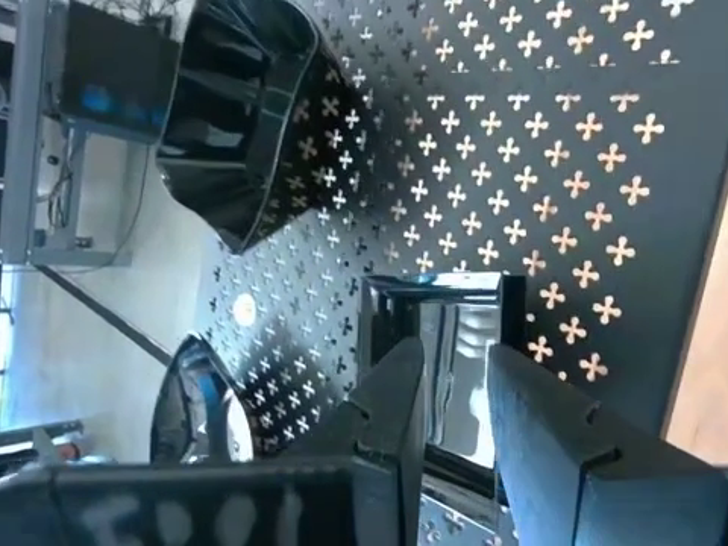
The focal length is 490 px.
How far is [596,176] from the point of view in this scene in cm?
12.7

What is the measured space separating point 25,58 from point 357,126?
8.569ft

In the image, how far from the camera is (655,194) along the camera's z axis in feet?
0.382

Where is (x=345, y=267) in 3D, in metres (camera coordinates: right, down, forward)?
(-0.007, -0.002, 0.195)

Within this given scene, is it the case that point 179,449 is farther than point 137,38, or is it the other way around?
point 137,38

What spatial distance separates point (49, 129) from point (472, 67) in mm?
2900

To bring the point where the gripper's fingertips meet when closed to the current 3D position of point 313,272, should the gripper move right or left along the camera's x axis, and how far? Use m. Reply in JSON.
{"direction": "left", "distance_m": 0.042}

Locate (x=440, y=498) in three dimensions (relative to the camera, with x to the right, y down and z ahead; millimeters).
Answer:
(23, 67, 143)

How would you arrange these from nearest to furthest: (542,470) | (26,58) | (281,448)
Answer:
(542,470) → (281,448) → (26,58)

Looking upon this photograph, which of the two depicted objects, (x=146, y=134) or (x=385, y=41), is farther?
(x=146, y=134)

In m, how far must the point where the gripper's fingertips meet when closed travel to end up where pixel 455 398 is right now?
0.042

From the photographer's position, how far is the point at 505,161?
0.481 feet

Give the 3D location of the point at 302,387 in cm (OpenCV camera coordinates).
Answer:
(-2.5, 4.9, 21.1)

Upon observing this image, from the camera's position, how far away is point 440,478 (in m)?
0.141

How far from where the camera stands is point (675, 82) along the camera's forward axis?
114 millimetres

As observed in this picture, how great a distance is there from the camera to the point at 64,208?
268.3 centimetres

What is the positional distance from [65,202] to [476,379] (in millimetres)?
3002

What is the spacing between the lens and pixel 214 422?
22.2 cm

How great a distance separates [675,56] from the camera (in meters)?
0.114

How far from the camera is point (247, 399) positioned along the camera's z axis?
237 millimetres

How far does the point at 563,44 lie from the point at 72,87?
242.3 centimetres

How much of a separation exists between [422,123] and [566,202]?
61mm

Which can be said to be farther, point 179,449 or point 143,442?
point 143,442

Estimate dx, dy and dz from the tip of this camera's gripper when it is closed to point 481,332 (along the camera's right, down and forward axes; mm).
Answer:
(13, -3, 31)

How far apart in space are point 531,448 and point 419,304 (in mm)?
82

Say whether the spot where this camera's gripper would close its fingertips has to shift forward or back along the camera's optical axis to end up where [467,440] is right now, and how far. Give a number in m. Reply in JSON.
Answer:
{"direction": "forward", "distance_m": 0.033}

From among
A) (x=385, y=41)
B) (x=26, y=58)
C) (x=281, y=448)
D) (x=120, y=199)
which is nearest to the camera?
(x=385, y=41)
